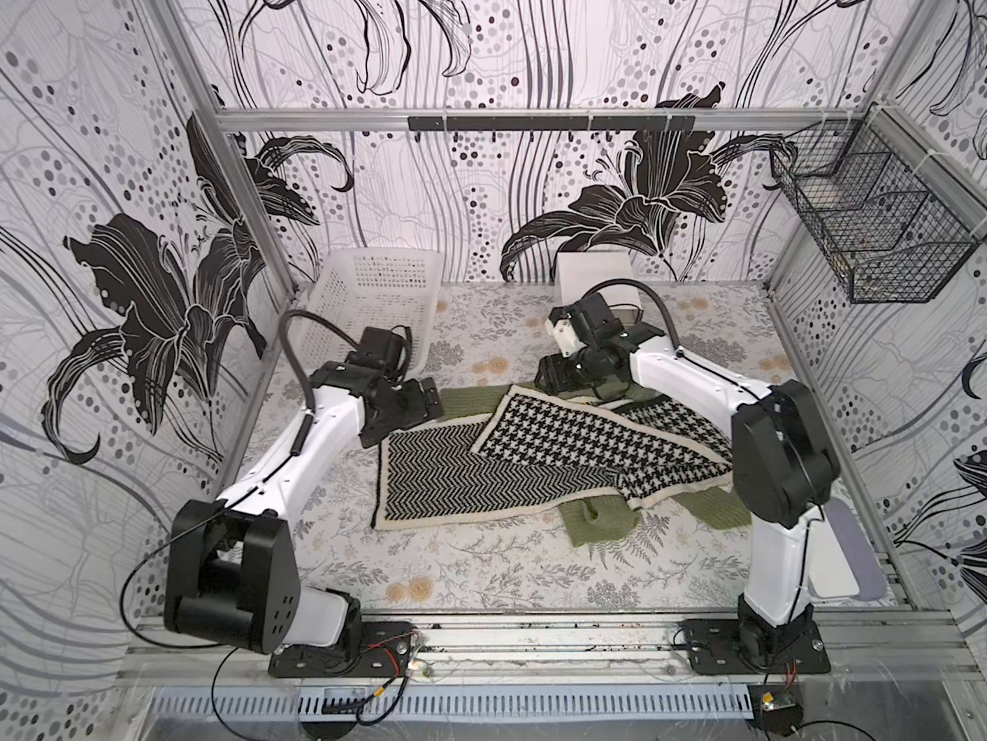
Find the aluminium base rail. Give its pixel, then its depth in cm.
(850, 642), 76.4 cm
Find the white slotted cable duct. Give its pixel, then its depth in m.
(672, 701), 0.710 m
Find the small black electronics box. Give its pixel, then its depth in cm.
(779, 708), 72.3 cm
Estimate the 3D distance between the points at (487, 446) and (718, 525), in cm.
41.1
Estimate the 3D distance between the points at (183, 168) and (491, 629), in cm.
90.8
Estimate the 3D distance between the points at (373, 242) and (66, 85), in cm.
60.1
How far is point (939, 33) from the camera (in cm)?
80.2
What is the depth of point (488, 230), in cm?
116.4
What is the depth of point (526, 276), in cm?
126.0
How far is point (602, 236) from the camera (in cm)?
117.7
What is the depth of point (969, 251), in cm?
71.3
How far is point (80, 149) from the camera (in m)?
0.66
